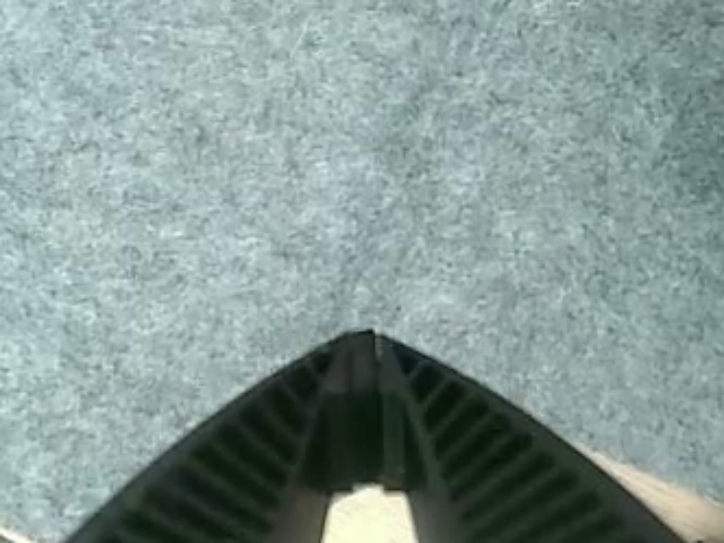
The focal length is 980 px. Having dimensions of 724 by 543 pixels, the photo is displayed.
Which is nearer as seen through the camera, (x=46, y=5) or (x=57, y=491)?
(x=46, y=5)

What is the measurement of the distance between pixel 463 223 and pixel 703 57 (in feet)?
0.22

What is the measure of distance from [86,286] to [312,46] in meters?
0.09

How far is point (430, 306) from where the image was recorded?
237 millimetres

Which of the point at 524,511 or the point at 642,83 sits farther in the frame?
the point at 642,83

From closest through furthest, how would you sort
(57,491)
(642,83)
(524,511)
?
(524,511) < (642,83) < (57,491)

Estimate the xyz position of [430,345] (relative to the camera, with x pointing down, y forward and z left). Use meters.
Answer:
(0.018, 0.239, -0.017)

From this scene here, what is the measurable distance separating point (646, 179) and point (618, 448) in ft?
0.21

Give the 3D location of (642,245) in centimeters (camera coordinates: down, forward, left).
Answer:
(-0.6, 22.3, -6.5)

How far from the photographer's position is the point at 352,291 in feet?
0.79

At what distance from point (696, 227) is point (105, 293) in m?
0.15

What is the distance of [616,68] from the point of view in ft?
0.71

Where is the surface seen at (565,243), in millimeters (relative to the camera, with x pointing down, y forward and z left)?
(-7, 227, -47)

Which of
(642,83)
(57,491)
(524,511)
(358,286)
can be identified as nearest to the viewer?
(524,511)

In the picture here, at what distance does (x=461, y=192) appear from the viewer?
23.0cm

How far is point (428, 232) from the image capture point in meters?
0.23

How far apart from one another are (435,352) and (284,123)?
66 mm

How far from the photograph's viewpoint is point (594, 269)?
0.743ft

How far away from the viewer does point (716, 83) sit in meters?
0.21

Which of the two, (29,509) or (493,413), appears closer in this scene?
(493,413)

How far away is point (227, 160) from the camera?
24.0 cm

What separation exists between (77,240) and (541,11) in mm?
128

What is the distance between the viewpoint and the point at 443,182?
0.23m
